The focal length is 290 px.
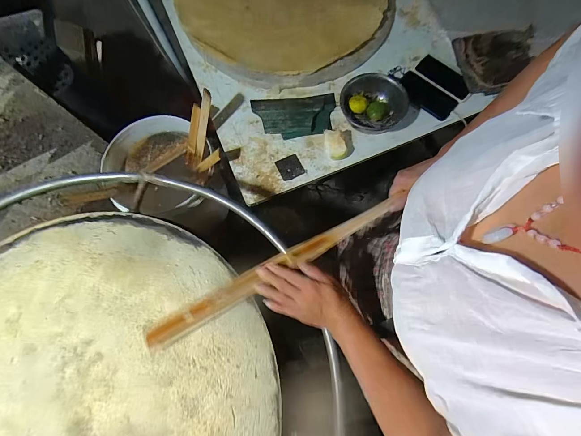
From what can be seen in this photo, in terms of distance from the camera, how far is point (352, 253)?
72.4 cm

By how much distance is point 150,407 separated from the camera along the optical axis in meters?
0.448

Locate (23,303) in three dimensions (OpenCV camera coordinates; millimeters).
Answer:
(-454, 145, 500)

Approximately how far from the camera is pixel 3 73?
0.628m

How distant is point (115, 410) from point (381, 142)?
76.9cm

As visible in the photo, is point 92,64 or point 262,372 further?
point 92,64

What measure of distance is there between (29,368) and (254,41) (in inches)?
35.69

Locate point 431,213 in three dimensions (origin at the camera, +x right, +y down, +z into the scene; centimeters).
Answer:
(13.7, -0.4, 28.6)

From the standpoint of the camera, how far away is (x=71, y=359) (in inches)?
18.42

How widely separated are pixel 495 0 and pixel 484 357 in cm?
122.0

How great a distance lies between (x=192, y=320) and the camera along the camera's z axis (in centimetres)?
47.3

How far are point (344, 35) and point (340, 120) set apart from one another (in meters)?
0.337

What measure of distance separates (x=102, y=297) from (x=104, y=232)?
0.379 ft

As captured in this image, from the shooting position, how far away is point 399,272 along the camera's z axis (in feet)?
0.973

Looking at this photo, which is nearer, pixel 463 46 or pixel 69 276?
pixel 69 276

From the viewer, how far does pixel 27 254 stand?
523 millimetres

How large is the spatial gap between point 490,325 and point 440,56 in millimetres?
869

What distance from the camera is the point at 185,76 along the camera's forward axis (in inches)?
51.26

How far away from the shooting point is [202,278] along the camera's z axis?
505 mm

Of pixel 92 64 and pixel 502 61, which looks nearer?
pixel 502 61

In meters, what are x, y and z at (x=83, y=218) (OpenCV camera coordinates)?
(-0.382, 0.000, 0.545)

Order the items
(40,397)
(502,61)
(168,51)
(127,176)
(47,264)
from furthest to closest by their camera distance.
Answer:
(168,51) → (502,61) → (127,176) → (47,264) → (40,397)

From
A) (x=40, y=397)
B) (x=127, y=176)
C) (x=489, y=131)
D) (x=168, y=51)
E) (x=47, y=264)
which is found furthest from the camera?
(x=168, y=51)
